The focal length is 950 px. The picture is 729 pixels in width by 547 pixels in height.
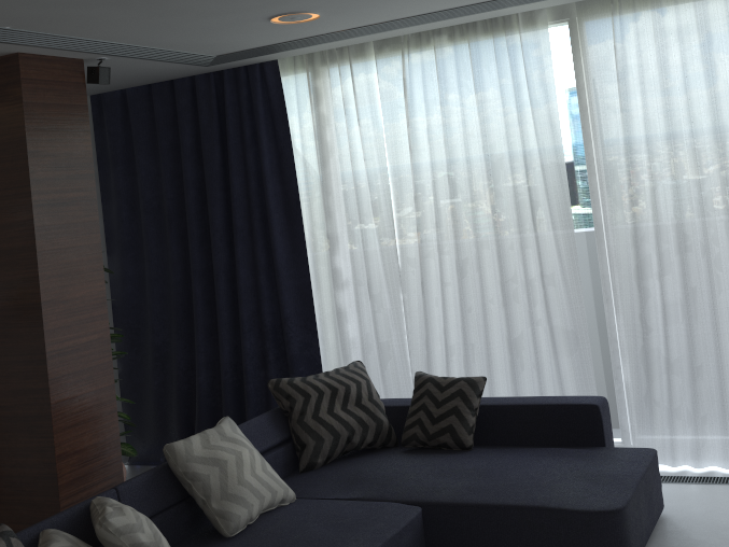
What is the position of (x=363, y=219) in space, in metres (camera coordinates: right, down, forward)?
(-0.01, -0.33, 5.87)

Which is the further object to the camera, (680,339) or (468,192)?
(468,192)

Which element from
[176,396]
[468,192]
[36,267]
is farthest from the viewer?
[176,396]

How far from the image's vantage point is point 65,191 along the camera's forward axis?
5.02m

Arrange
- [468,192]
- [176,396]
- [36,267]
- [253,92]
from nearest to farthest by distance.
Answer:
[36,267]
[468,192]
[253,92]
[176,396]

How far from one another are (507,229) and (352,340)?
1251mm

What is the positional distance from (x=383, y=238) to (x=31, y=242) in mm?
2046

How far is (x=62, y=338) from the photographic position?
4.99 meters

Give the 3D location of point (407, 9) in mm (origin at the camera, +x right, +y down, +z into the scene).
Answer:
(218, -1340, 4714)

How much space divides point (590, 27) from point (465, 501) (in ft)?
8.47

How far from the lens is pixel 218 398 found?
6531 mm

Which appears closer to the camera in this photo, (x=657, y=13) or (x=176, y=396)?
(x=657, y=13)

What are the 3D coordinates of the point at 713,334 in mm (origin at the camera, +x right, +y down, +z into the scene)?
(1819, 315, 4990)

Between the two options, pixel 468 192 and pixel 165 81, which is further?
pixel 165 81

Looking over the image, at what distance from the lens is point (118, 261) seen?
6.70 metres

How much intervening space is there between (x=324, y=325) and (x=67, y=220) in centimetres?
180

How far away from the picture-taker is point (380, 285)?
593 centimetres

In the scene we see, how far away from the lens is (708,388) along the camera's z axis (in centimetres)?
507

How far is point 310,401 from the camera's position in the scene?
500cm

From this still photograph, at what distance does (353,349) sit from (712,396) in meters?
2.15

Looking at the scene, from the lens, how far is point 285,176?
6046 mm

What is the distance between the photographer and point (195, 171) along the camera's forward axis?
6357mm

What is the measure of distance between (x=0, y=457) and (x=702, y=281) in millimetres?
3729
